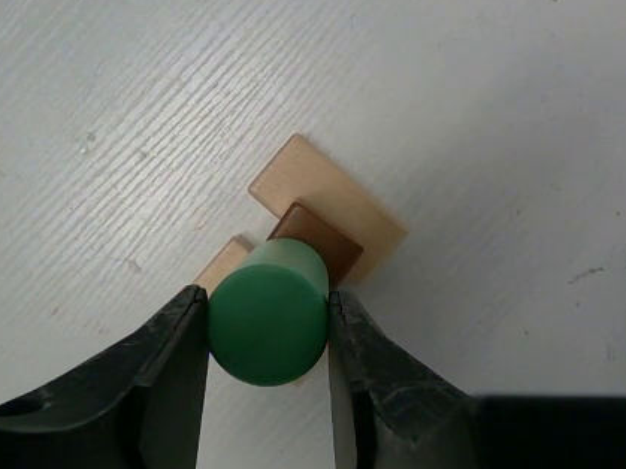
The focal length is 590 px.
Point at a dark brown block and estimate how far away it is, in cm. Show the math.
Location: (299, 224)
Opposite edges: (282, 218), (350, 269)
Span in pixels = √((350 - 282)² + (269 - 218)²) = 85 px
Real span ≈ 2.9 cm
Distance = focal length × real span / span in pixels = 590 × 2.9 / 85 = 20.1 cm
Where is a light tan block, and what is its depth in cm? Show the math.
Location: (299, 172)
Opposite edges: (271, 160), (384, 257)
Span in pixels = √((384 - 271)² + (257 - 160)²) = 149 px
Real span ≈ 5.8 cm
Distance = focal length × real span / span in pixels = 590 × 5.8 / 149 = 23.0 cm
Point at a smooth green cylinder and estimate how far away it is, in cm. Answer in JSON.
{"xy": [269, 305], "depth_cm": 14.0}
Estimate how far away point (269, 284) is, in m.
0.14
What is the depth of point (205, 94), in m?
0.24
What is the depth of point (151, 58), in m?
0.24
